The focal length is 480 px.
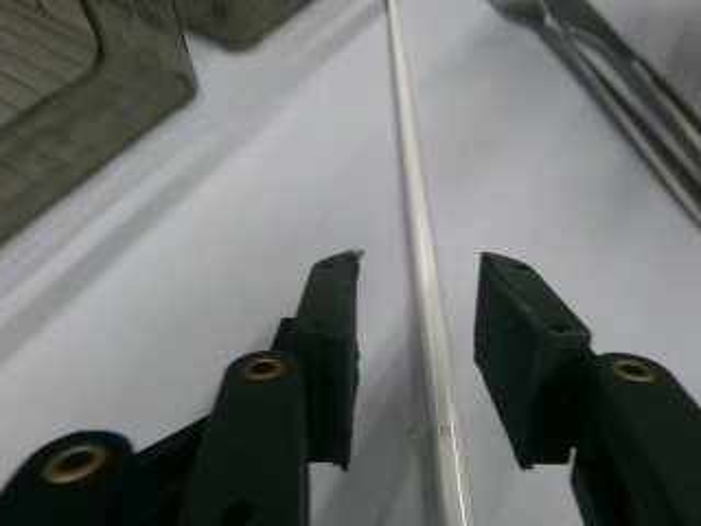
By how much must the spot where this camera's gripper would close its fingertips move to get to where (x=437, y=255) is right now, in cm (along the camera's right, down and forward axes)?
(1.2, -1.0, 3.9)

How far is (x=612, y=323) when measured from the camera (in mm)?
140

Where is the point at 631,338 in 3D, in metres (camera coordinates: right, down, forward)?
(0.084, 0.023, 0.137)

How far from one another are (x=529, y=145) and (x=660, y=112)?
5.9 centimetres

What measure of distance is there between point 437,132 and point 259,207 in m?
0.074

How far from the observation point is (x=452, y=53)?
210mm

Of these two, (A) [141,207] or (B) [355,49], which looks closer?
(A) [141,207]

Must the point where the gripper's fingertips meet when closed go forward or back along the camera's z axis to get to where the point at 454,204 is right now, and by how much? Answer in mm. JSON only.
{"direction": "forward", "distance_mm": 51}

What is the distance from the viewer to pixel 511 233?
0.517 feet

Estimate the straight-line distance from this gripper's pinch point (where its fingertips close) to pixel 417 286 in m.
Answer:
0.033

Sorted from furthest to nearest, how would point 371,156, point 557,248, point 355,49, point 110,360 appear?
point 355,49 → point 371,156 → point 557,248 → point 110,360

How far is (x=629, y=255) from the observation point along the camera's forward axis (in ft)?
0.502

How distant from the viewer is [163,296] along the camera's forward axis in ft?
0.468

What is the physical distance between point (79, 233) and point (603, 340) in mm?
165

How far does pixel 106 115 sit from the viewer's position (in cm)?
15.7

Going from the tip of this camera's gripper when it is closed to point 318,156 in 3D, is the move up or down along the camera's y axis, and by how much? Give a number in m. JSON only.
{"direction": "up", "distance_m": 0.046}

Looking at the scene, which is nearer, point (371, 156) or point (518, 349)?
point (518, 349)

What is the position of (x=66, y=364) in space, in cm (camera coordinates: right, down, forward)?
(-7.6, 2.7, 13.1)

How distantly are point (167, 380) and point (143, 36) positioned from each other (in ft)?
0.356

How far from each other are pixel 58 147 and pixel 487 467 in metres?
0.154

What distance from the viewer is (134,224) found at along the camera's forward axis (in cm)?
15.7

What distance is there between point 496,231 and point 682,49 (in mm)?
152

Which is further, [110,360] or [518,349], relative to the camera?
[110,360]

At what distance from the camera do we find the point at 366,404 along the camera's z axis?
0.127 meters

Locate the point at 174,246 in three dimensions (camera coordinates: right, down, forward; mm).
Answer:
(-55, -5, 152)

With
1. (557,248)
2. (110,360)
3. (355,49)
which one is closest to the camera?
(110,360)

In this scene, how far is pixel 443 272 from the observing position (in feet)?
0.488
